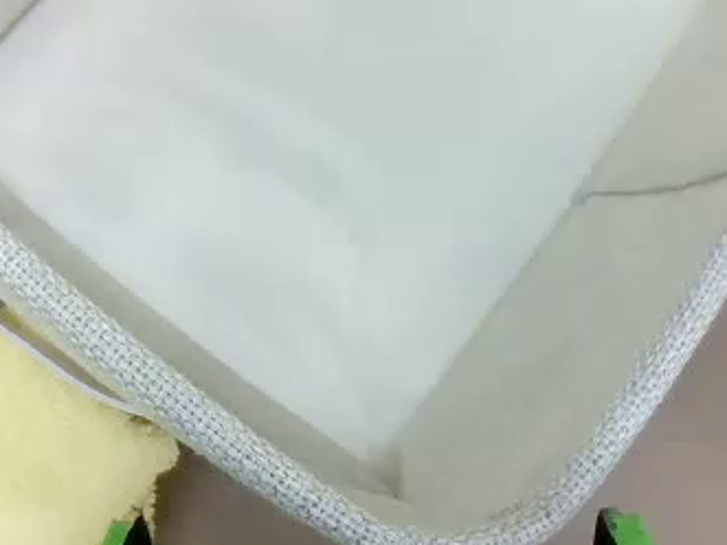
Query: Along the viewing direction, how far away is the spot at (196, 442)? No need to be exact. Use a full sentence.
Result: The camera sees the spot at (196, 442) at a depth of 117 millimetres.
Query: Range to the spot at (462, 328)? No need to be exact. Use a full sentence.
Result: The spot at (462, 328) sits 259 millimetres from the camera.
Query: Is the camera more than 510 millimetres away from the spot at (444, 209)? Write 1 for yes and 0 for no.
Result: 0
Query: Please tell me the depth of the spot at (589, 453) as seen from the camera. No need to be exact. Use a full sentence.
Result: The camera is separated from the spot at (589, 453) by 119 millimetres.
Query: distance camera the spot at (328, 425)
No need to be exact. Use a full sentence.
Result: From the viewpoint of this photo, the spot at (328, 425) is 247 millimetres away.
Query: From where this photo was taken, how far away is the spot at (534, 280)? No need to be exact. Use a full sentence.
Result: The camera is separated from the spot at (534, 280) by 251 millimetres.
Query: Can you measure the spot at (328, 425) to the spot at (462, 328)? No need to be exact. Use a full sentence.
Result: From the spot at (328, 425) to the spot at (462, 328) it is 54 millimetres.
